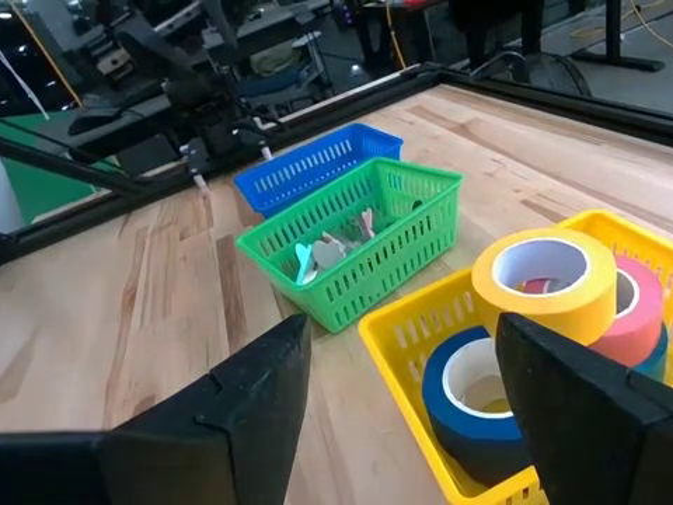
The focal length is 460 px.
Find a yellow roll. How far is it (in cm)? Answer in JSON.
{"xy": [550, 253], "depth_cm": 21.7}
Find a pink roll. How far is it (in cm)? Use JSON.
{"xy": [628, 342], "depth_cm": 19.3}
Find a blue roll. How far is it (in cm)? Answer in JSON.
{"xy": [659, 351], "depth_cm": 20.3}
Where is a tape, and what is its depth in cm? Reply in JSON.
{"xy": [463, 390], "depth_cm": 20.2}
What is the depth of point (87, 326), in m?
0.433
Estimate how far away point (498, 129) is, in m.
0.529
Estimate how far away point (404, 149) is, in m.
0.565
